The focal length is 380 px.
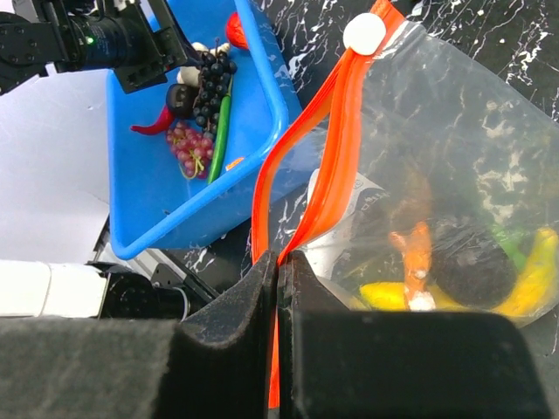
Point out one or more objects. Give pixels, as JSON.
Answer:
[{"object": "dark round fruit", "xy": [472, 265]}, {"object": "red-orange zipper", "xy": [338, 165]}, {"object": "yellow banana", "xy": [533, 270]}]

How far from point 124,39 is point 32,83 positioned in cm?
27.5

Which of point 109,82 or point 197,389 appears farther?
point 109,82

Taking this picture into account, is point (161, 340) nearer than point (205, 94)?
Yes

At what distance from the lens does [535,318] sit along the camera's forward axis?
30.2 cm

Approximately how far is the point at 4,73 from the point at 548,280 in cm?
51.2

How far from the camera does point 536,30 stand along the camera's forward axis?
362 millimetres

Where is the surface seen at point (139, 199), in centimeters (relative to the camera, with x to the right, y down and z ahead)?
(-20.5, -1.5, 56.8)

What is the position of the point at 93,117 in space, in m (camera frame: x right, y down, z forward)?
(-0.335, -0.167, 0.704)

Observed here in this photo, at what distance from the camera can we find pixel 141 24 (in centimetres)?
47.0

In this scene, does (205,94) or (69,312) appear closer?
(69,312)

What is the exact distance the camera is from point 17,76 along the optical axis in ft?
1.212

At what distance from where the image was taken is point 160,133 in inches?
26.58

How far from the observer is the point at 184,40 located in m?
0.526

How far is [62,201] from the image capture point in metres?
0.724

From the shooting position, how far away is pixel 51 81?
0.643m

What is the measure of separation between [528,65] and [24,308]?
0.573 meters

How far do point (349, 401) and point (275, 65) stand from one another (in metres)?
0.522
